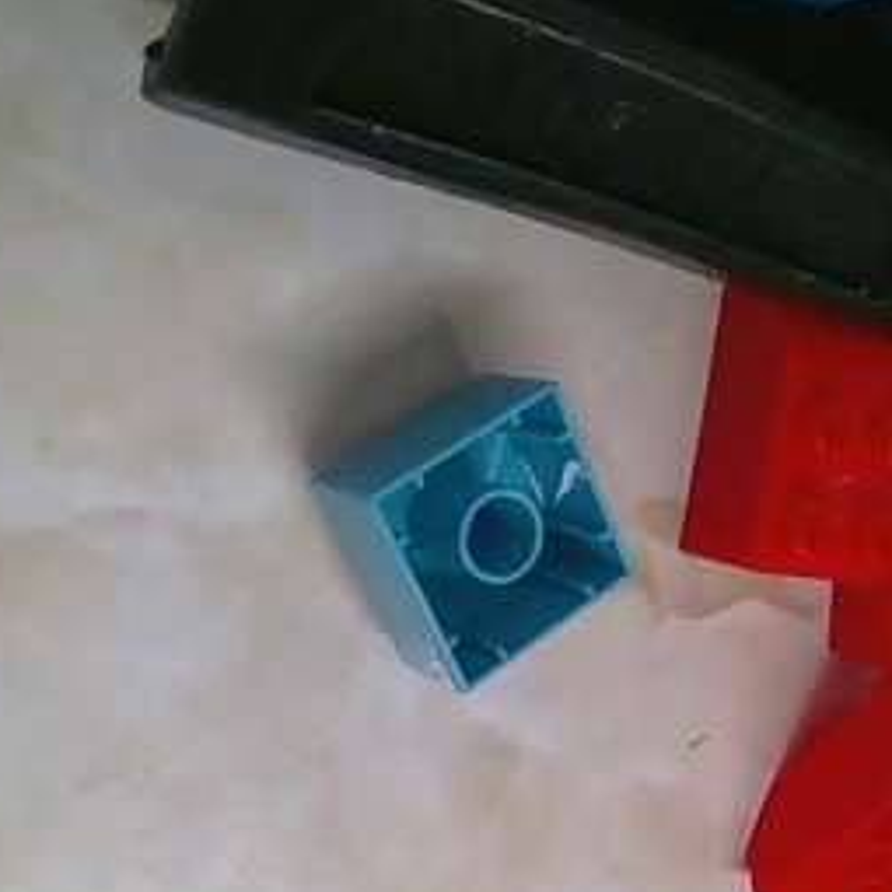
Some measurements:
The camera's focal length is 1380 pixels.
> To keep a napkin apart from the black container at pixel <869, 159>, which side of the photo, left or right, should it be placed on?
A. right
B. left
B
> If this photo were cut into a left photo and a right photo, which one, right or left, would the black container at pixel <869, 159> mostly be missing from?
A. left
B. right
A
